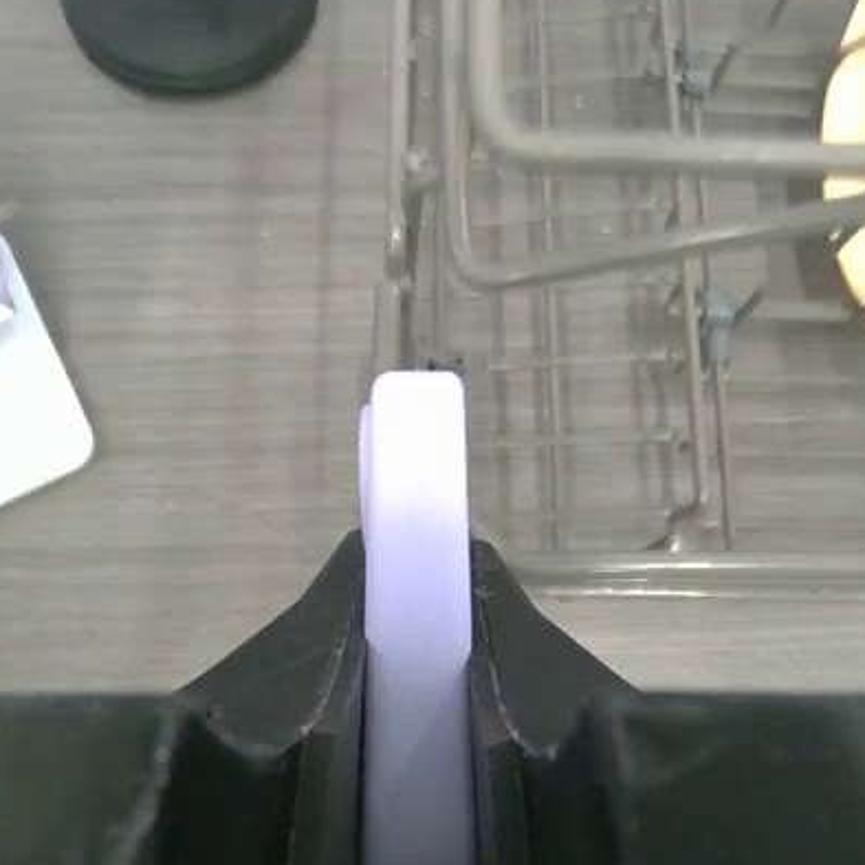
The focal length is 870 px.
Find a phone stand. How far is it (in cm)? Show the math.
Position in the image: (174, 12)
Endpoints: (64, 14), (315, 14)
Span in the image = 315 - 64 = 251 px
True span ≈ 10.8 cm
Depth = focal length * true span / span in the image = 870 * 10.8 / 251 = 37.4 cm
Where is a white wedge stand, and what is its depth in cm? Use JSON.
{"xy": [419, 760], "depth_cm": 9.2}
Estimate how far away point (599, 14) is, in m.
0.390
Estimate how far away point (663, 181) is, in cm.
37.1
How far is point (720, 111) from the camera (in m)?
0.380
